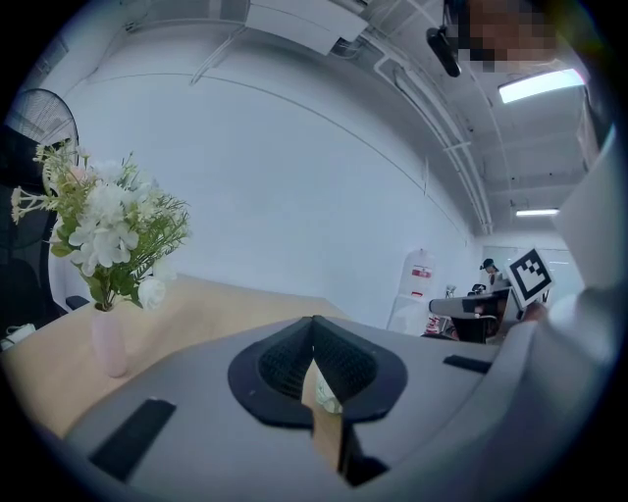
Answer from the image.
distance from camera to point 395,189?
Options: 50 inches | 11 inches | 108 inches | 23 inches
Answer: 50 inches
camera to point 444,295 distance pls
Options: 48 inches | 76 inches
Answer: 76 inches
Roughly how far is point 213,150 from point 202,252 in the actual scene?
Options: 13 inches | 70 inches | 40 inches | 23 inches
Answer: 23 inches
